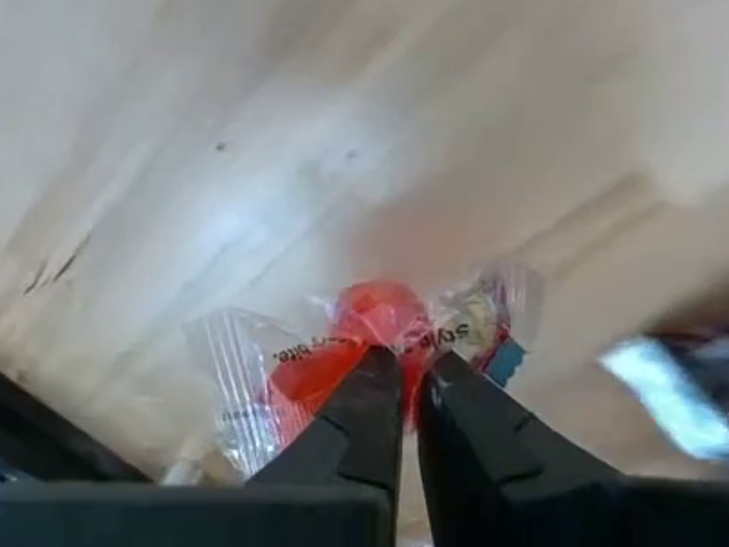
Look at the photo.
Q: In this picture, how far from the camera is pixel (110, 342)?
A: 6.5 in
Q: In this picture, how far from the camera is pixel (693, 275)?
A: 4.5 in
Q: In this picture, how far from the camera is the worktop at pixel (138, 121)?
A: 4.8 in
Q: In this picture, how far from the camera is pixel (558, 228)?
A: 4.5 in
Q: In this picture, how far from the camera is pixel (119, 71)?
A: 4.6 in
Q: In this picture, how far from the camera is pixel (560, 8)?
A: 3.7 in
